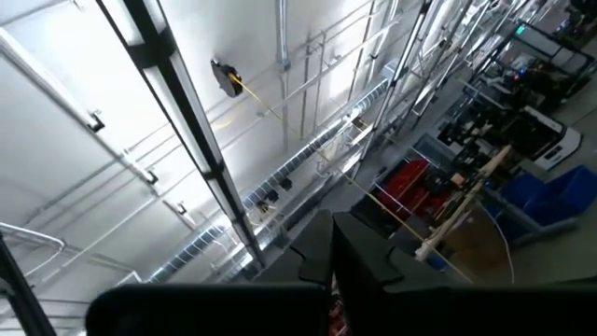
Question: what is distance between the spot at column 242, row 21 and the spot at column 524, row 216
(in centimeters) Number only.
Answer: 309

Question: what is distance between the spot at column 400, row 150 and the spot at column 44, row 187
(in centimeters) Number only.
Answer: 467

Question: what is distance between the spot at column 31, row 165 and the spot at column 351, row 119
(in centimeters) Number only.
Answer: 406

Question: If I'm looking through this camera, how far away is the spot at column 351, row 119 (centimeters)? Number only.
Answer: 500

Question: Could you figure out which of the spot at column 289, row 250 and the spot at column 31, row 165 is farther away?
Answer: spot at column 31, row 165

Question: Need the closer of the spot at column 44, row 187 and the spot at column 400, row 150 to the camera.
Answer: spot at column 44, row 187

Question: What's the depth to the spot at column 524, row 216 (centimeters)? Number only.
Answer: 282

